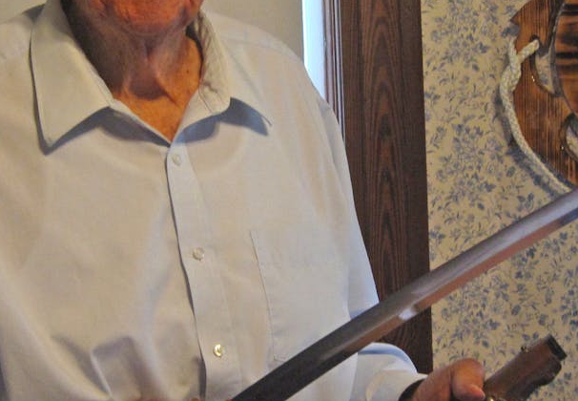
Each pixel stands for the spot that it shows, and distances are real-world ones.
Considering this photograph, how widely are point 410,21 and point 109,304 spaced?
5.08ft

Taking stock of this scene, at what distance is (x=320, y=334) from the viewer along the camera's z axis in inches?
53.9

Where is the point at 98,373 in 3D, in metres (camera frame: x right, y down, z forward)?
(-0.20, 0.18, 1.21)

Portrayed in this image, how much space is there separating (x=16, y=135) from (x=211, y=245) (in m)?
0.24

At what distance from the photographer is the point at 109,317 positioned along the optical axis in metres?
1.22

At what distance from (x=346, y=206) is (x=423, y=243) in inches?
44.6

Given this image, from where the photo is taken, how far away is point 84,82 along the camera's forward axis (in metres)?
1.27

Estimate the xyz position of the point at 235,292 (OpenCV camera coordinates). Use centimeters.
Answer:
(-6, 10, 130)

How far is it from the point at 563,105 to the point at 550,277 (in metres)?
0.39

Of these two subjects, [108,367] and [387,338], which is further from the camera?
[387,338]

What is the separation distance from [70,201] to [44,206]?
0.09ft

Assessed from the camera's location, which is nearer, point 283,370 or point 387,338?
point 283,370

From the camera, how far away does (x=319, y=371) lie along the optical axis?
1131 mm

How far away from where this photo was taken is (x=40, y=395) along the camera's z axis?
119 cm

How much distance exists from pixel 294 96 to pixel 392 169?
44.5 inches

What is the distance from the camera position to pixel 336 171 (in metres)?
1.53

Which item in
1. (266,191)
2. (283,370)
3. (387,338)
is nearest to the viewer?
(283,370)

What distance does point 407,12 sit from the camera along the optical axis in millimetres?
2612

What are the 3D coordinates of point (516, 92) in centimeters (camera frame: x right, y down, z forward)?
(51, -24, 261)

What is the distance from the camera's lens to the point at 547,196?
2627 millimetres

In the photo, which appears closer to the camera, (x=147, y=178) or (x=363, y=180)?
(x=147, y=178)

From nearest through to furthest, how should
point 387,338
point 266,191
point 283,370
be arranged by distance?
point 283,370, point 266,191, point 387,338

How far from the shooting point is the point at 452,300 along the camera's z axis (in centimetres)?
265
